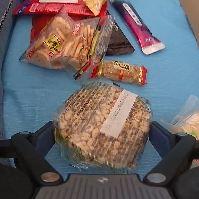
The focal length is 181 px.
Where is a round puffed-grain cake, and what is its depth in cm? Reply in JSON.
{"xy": [103, 128], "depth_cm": 12.8}
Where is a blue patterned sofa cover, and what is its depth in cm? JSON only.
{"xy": [170, 35], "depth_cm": 28.3}
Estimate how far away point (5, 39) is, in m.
0.213
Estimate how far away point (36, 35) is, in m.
0.228
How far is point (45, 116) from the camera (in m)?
0.181
